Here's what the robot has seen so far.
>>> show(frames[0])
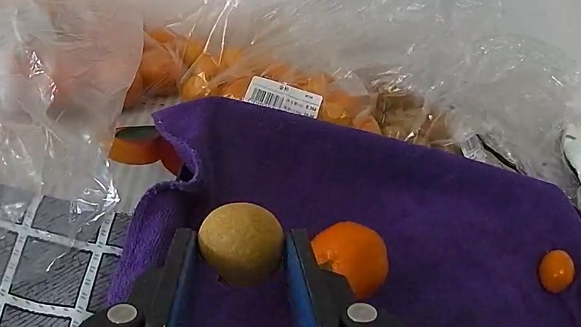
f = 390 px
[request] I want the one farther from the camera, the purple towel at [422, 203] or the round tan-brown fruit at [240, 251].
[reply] The purple towel.
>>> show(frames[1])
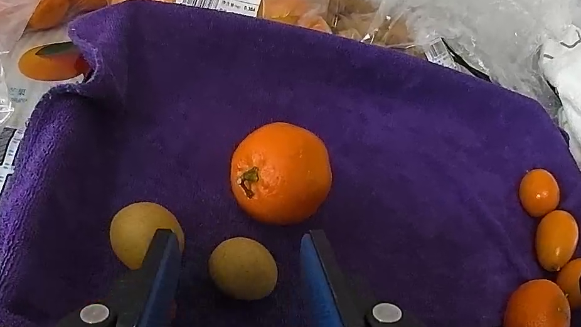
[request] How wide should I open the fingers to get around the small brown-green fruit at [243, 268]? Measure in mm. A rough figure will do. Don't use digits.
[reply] Twenty-five millimetres.
